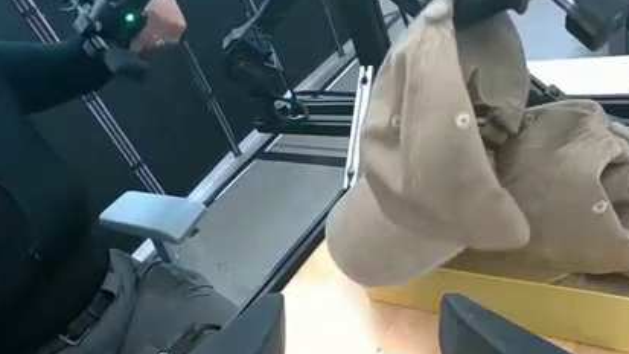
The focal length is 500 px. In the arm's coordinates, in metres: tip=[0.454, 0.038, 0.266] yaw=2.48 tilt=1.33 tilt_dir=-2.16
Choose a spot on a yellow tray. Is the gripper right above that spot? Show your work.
Yellow tray: pixel (539, 307)
Spot straight below the gripper: below the picture
Gap right in the picture ≈ 0.100 m
Gap up in the picture ≈ 0.183 m
Picture right, in the arm's axes = (cos(yaw), sin(yaw)) = (cos(2.48), sin(2.48)) = (-0.789, 0.614)
Picture up, in the arm's axes = (-sin(yaw), cos(yaw)) = (-0.614, -0.789)
Move = gap right * picture right + gap up * picture up = 0.100 * (-0.789, 0.614) + 0.183 * (-0.614, -0.789) = (-0.191, -0.083) m
New position = tip + move = (0.454, 0.038) + (-0.191, -0.083) = (0.263, -0.045) m
Distance to move = sqrt((-0.191)^2 + (-0.083)^2) = 0.208 m
Lined up (within 0.02 m)? 0.208 >= 0.02, so no
